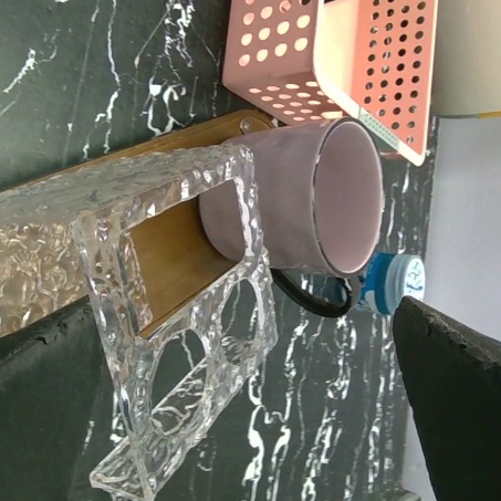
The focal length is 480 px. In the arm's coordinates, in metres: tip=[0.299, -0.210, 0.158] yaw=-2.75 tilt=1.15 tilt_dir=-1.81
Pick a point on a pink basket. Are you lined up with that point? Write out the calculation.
Pink basket: at (341, 65)
Going straight down, the gripper lands at: (20, 277)
Gap right in the picture ≈ 0.316 m
Gap up in the picture ≈ 0.187 m
Picture right, in the arm's axes = (cos(yaw), sin(yaw)) = (cos(-2.75), sin(-2.75)) = (-0.924, -0.382)
Picture up, in the arm's axes = (-sin(yaw), cos(yaw)) = (0.382, -0.924)
Move = gap right × picture right + gap up × picture up = 0.316 × (-0.924, -0.382) + 0.187 × (0.382, -0.924) = (-0.221, -0.293) m
New position = tip + move = (0.299, -0.210) + (-0.221, -0.293) = (0.078, -0.503) m
Distance to move = √((-0.221)² + (-0.293)²) = 0.367 m
Lined up (within 0.02 m)? 0.367 ≥ 0.02, so no
